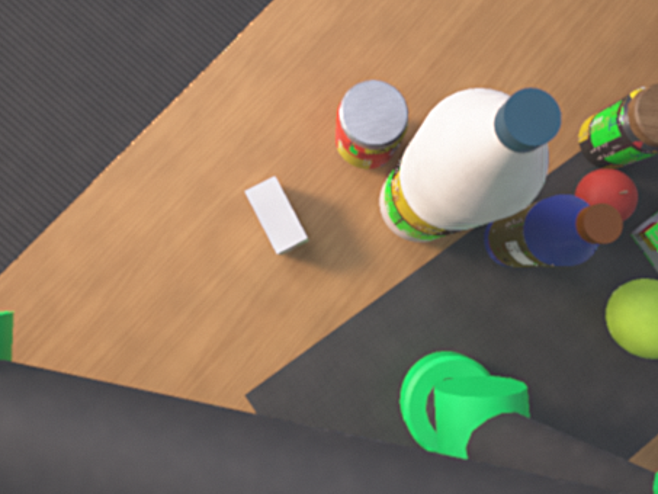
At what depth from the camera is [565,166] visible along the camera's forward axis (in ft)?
1.807

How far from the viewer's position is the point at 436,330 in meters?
0.542

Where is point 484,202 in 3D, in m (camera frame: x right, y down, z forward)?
(0.096, -0.027, 0.299)

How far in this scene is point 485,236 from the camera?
54.1 cm

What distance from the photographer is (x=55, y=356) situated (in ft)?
1.773

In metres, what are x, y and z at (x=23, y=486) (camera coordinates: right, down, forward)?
(-0.115, 0.090, 0.211)

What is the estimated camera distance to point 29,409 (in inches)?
8.69

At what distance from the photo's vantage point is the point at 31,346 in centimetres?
54.1

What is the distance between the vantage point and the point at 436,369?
19.88 inches

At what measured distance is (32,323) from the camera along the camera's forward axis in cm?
54.2

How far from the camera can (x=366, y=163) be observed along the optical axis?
1.693 feet

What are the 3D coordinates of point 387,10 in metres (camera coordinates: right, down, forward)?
(0.068, -0.274, 0.560)
